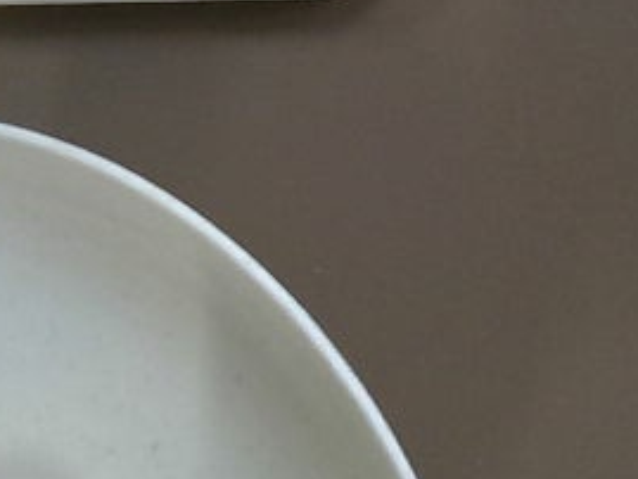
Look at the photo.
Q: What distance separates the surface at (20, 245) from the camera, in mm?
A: 188mm
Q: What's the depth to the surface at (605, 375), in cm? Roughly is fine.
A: 28cm
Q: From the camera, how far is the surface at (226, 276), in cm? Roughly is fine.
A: 18cm
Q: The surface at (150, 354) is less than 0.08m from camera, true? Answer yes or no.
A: no
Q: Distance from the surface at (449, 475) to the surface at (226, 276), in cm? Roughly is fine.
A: 14cm
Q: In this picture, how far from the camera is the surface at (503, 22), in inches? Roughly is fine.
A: 12in
